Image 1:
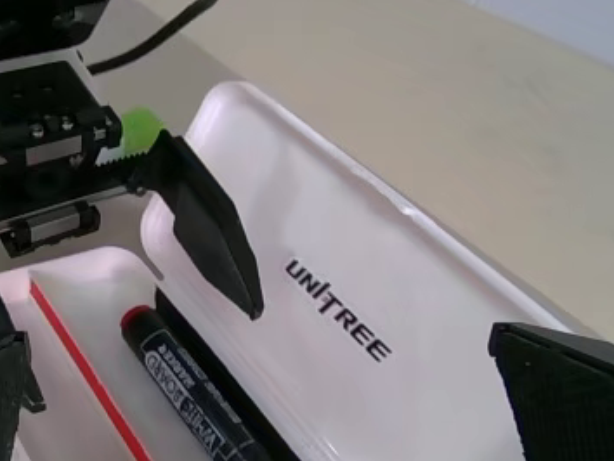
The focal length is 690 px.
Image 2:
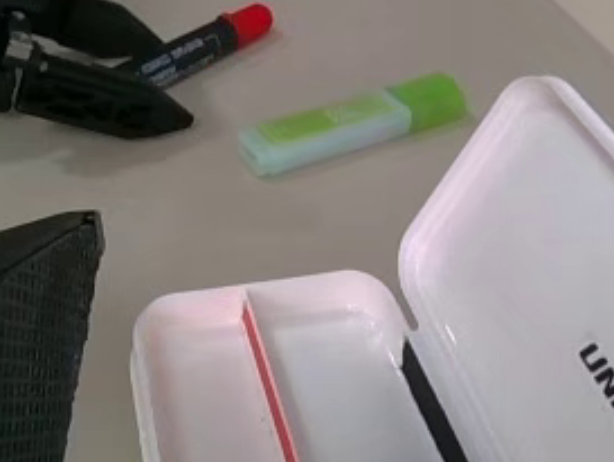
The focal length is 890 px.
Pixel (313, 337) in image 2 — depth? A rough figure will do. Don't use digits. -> twelve inches
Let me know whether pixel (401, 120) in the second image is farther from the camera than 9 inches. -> yes
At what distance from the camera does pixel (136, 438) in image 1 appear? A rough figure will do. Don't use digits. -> nine inches
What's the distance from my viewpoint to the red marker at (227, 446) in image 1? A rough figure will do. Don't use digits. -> nine inches
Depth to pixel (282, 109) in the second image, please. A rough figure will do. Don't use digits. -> seventeen inches
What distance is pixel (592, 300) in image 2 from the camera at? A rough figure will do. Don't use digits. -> nine inches
